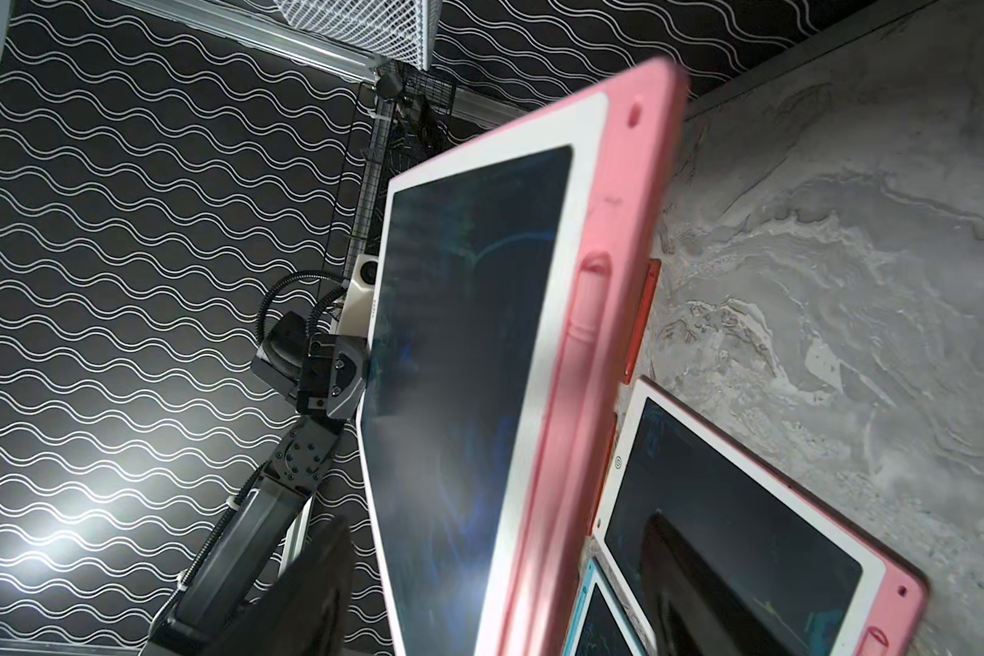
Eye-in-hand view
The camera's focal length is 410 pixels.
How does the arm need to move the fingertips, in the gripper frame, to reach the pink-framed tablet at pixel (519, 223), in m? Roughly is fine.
0.00 to the right, 0.06 up, 0.05 forward

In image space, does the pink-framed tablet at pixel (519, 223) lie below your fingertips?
no

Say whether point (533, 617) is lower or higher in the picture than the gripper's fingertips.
lower

